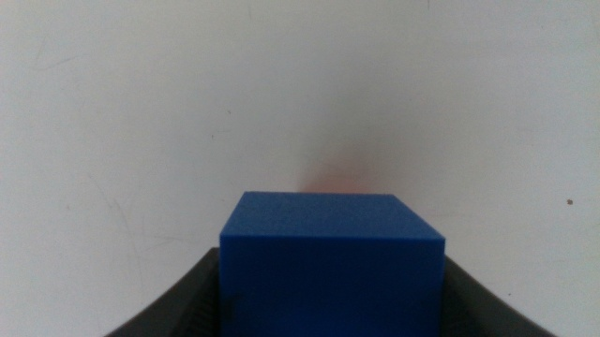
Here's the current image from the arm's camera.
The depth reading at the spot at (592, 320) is twenty-six centimetres.
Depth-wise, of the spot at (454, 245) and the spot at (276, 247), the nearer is the spot at (276, 247).
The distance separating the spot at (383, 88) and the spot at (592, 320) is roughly nineteen centimetres.
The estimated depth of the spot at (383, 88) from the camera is twenty-six centimetres.
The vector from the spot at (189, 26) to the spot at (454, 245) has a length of twenty-one centimetres.
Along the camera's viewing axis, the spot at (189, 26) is twenty-seven centimetres out.
